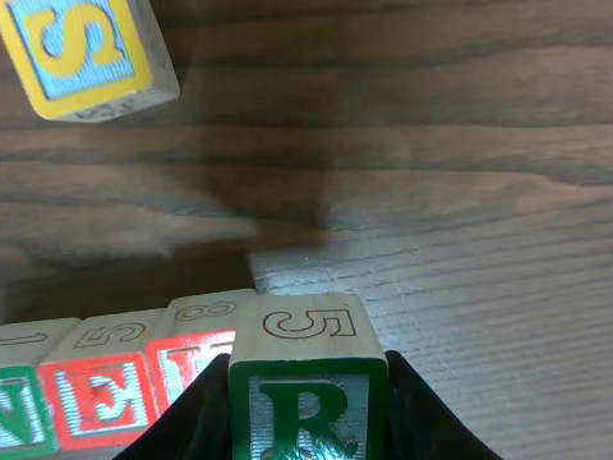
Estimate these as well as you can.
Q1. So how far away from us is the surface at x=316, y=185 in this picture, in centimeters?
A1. 14 cm.

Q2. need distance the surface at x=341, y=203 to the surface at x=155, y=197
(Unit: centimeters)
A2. 6 cm.

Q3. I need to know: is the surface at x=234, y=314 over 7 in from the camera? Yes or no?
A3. No.

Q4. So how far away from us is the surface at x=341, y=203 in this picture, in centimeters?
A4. 14 cm.

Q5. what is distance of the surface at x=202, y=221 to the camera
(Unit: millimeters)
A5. 137 mm.

